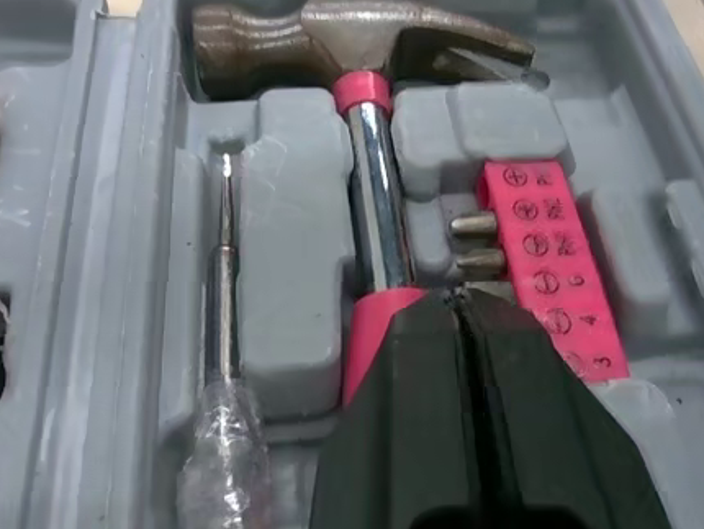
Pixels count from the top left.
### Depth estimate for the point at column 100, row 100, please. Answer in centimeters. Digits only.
12.9

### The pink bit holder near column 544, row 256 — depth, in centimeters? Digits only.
11.4

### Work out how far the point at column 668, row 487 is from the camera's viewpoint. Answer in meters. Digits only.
0.091

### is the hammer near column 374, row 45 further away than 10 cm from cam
yes

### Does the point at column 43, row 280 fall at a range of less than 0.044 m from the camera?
no

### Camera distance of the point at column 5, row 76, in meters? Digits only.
0.134

